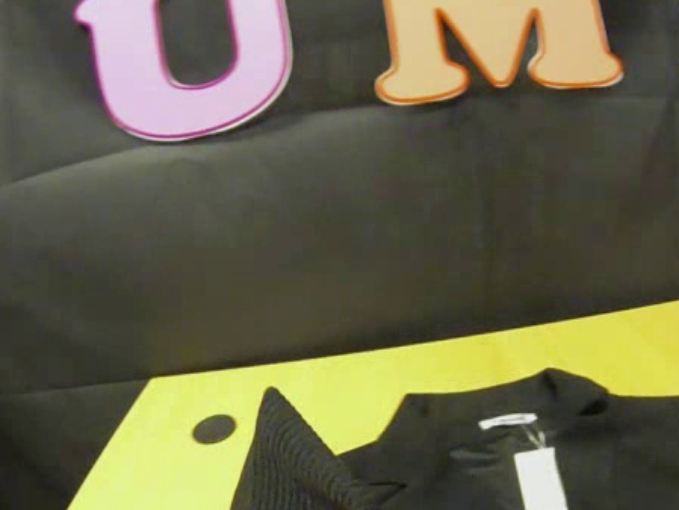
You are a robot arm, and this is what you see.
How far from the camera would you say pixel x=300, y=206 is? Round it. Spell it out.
twenty-two inches
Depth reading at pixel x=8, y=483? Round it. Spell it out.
twenty-three inches
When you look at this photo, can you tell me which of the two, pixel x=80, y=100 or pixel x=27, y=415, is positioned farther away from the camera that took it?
pixel x=27, y=415
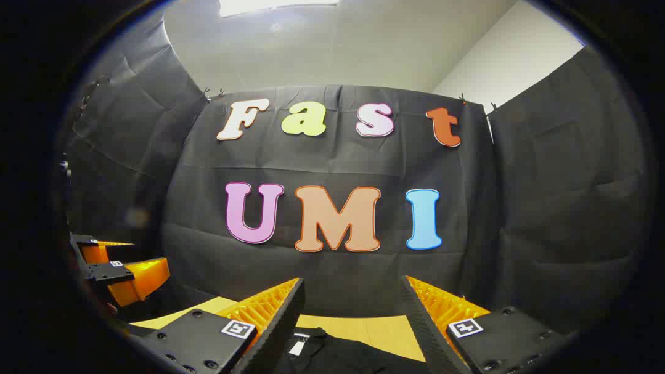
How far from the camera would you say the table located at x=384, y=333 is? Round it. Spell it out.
twenty-one inches
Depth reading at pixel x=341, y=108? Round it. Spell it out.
forty inches
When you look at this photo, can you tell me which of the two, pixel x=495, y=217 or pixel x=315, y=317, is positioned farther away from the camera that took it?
pixel x=495, y=217
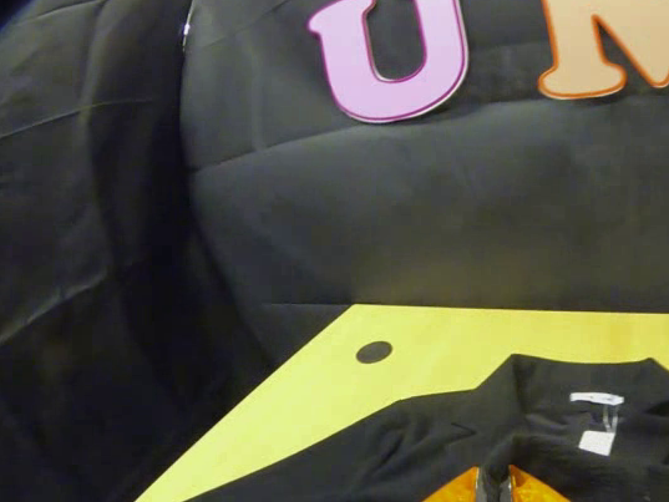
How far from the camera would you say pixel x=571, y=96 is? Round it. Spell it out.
eighteen inches
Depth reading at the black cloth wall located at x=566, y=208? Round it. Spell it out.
twenty inches
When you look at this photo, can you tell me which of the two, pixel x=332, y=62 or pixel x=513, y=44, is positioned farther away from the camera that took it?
pixel x=332, y=62
